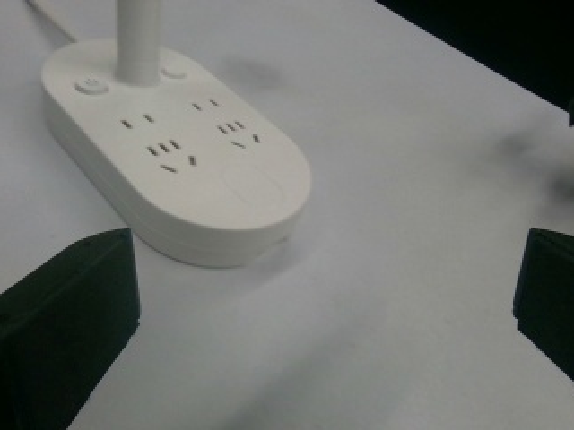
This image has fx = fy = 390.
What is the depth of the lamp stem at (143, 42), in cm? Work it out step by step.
True span ≈ 2.2 cm
Opposite edges: (118, 42), (161, 43)
Span in the image = √((161 - 118)² + (43 - 42)²) = 43 px
Depth = focal length · true span / span in the image = 390 · 2.2 / 43 = 20.0 cm
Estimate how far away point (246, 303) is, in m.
0.18
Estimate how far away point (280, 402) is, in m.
0.16
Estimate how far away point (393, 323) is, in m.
0.20
